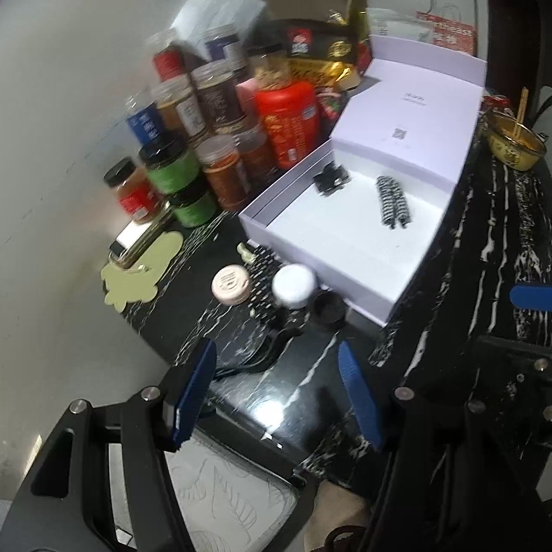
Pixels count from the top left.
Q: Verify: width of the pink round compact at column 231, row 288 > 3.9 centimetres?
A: Yes.
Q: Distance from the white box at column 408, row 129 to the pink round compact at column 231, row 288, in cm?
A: The distance is about 33.7 centimetres.
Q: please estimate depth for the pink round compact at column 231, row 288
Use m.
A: The pink round compact at column 231, row 288 sits about 0.322 metres away.
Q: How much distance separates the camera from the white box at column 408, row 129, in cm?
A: Around 30.1 centimetres.
